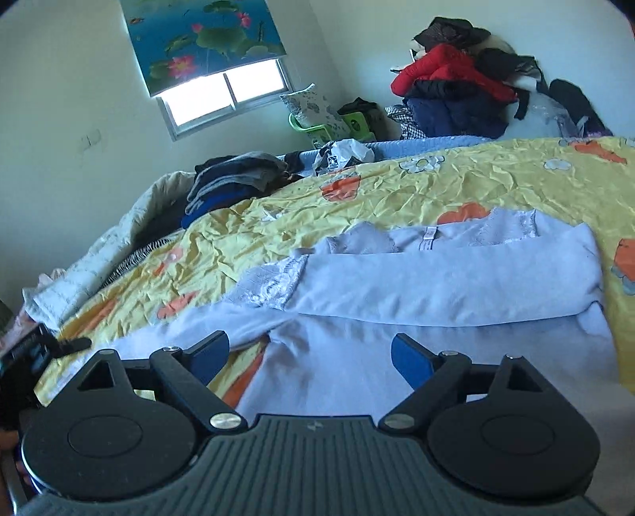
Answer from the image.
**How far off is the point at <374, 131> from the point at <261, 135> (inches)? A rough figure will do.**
around 37in

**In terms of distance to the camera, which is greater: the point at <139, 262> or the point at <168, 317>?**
the point at <139, 262>

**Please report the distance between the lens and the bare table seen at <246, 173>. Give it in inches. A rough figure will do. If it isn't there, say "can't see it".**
can't see it

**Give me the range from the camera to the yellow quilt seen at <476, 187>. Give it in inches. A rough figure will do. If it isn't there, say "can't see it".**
around 16in

